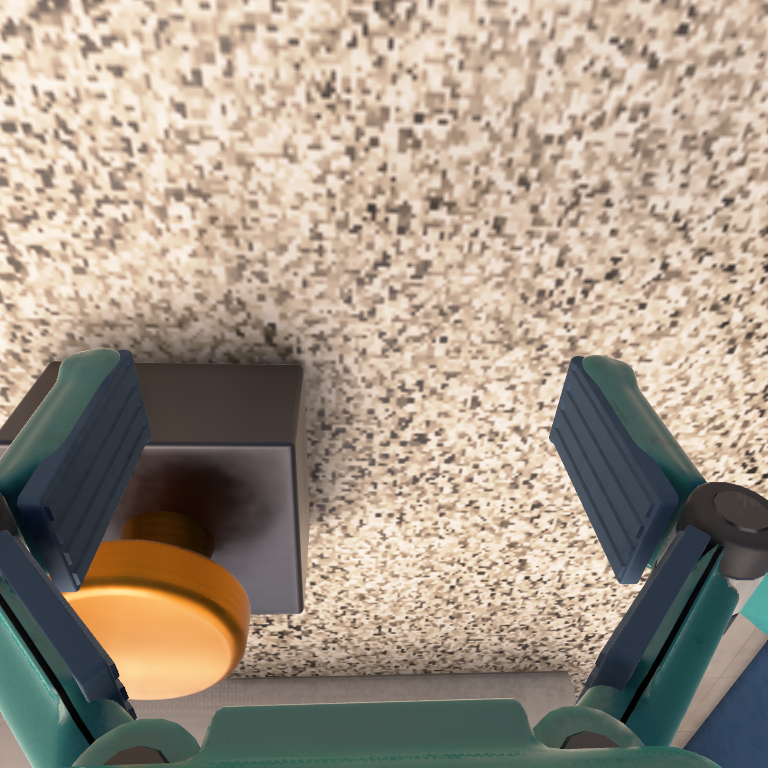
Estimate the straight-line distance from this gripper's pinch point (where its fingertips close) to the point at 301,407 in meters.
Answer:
0.048

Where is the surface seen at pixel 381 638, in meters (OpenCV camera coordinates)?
(-0.001, 0.125, 0.286)

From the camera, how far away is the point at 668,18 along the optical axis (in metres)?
0.138

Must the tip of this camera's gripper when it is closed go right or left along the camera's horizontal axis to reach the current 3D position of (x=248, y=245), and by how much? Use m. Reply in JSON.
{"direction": "left", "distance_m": 0.032}

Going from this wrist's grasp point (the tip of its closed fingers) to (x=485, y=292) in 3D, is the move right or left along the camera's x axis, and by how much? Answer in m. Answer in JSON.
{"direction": "right", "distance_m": 0.037}

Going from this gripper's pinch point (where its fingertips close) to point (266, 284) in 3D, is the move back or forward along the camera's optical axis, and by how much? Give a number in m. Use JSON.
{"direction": "forward", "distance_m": 0.037}

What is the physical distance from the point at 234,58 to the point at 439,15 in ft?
0.161

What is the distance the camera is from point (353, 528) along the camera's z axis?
0.238m

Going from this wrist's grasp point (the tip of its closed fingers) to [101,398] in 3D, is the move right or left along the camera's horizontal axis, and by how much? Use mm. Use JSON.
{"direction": "left", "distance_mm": 47}

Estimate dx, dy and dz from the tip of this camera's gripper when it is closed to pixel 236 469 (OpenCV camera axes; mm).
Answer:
(-34, 21, 25)

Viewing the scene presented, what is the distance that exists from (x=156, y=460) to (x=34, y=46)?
10.3cm

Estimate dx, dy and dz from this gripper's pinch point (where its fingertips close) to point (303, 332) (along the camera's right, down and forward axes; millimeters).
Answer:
(-19, -19, 47)

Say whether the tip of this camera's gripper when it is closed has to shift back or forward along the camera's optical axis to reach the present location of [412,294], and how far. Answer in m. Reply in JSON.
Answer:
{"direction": "forward", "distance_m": 0.041}

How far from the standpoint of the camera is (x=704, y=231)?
0.170 meters

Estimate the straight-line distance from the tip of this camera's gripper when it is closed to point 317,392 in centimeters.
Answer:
6.3

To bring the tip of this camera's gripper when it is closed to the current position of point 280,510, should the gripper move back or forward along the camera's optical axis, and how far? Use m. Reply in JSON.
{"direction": "forward", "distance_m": 0.036}

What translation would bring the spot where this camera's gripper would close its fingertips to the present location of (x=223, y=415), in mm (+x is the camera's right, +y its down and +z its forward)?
(-39, 7, 29)

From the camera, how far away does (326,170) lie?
154 mm

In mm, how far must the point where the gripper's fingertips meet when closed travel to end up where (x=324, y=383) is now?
60
